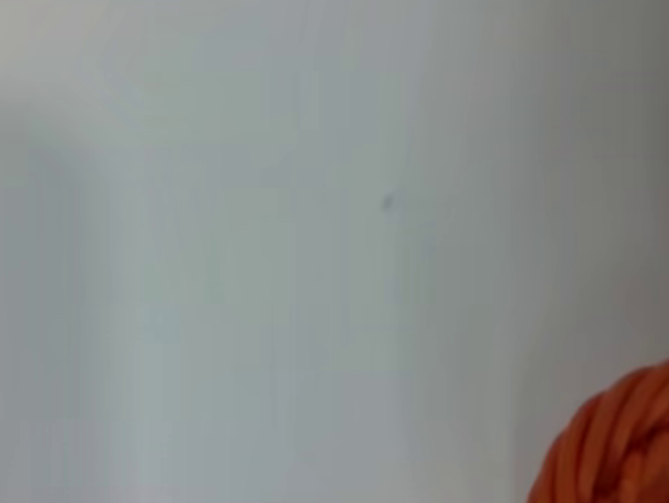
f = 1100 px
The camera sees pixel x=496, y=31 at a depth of 11.7 inches.
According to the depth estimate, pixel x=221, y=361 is 10.6 inches from the camera.
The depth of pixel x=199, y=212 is 11.0 inches.
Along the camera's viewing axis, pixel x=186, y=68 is 11.4 inches out.
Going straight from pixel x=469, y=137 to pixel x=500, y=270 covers 1.4 inches.
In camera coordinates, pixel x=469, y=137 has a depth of 11.4 inches.
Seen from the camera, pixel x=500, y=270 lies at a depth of 11.1 inches.
